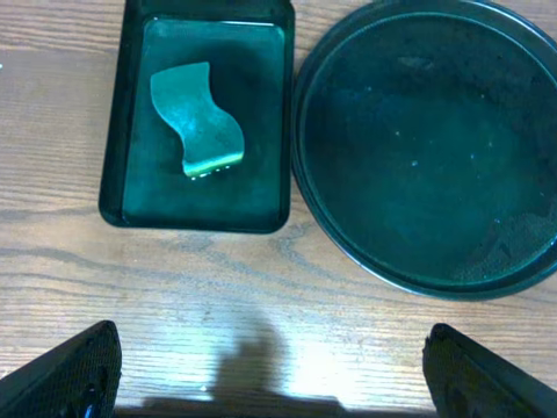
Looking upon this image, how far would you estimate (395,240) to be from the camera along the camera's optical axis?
408 millimetres

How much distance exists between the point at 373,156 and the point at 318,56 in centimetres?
13.1

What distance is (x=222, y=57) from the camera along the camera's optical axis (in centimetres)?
43.7

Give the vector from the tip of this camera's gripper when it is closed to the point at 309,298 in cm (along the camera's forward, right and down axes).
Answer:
(30.0, 3.4, 6.0)

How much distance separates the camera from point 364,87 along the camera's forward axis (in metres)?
0.438

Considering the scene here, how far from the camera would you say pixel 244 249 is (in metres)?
0.401

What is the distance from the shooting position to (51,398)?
0.217 ft

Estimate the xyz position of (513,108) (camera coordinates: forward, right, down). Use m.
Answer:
(0.446, 0.278, -0.119)

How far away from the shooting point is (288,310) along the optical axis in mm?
392

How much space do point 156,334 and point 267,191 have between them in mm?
188

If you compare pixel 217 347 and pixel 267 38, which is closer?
pixel 217 347

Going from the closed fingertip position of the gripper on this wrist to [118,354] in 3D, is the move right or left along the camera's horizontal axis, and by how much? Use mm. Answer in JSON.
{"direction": "left", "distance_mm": 38}

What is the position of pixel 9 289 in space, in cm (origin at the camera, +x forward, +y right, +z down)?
(37.7, -27.5, 8.2)

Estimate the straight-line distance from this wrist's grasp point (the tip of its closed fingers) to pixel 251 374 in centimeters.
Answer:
31.3

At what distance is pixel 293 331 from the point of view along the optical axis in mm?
388

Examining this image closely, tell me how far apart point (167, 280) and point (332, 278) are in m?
0.173

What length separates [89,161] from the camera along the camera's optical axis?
0.406 m

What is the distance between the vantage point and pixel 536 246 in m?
0.413

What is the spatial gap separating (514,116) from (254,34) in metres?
0.322

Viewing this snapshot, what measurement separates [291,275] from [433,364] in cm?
30.9

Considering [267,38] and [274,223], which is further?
[267,38]

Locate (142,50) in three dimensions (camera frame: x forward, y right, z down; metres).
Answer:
(0.431, -0.158, -0.183)

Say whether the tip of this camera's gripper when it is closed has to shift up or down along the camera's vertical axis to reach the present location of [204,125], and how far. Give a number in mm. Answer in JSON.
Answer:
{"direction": "up", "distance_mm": 120}

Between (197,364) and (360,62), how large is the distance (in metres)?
0.379
